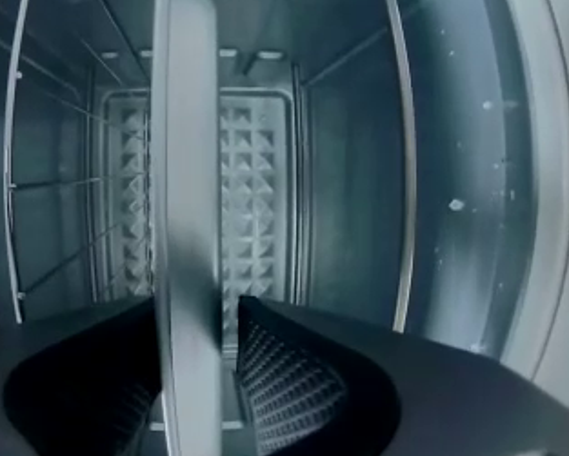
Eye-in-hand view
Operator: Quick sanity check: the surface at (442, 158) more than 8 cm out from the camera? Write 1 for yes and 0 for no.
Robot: 1
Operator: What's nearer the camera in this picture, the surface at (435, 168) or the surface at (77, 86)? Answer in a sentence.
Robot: The closer one is the surface at (435, 168).
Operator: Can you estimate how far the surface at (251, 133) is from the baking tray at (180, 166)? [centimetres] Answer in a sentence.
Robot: I'd say 20.5 cm.
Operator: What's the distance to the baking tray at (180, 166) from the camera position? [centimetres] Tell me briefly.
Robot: Maybe 7.9 cm.
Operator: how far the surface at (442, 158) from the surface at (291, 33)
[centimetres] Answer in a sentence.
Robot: I get 11.8 cm.
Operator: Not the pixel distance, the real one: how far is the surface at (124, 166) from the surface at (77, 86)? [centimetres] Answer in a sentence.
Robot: It comes to 9.4 cm.
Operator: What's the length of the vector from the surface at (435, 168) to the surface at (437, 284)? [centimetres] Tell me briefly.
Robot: Around 5.2 cm.
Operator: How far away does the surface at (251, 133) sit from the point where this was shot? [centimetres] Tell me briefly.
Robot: Around 26.9 cm.
